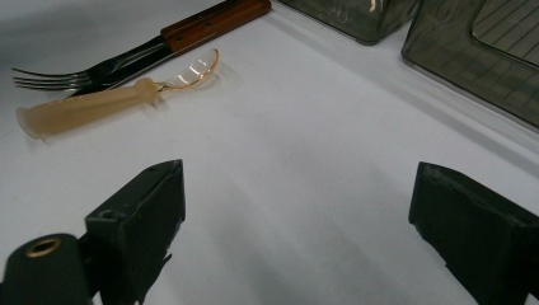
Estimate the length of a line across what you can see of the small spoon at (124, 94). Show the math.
True size ≈ 12.2 cm
Edge pixels: (21, 126), (215, 67)
Size in the image = sqrt((215 - 21)^2 + (126 - 67)^2) = 203 px
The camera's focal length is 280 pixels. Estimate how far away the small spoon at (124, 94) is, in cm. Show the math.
Depth = focal length * true size / size in the image = 280 * 12.2 / 203 = 16.8 cm
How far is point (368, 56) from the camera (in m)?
0.200
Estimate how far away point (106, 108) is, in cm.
17.9
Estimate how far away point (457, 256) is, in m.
0.073
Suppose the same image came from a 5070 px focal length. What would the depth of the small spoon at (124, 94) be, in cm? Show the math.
Depth = focal length * true size / size in the image = 5070 * 12.2 / 203 = 304.7 cm
